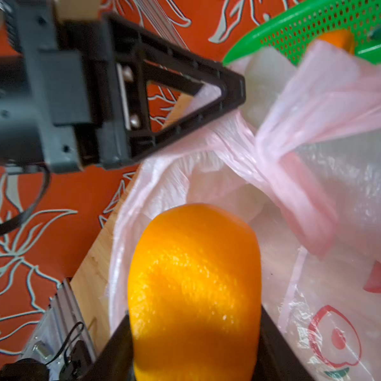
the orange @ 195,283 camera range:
71 mm.
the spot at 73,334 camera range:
467 mm.
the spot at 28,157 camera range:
122 mm.
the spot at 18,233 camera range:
523 mm.
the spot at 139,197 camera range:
177 mm.
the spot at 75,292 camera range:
540 mm.
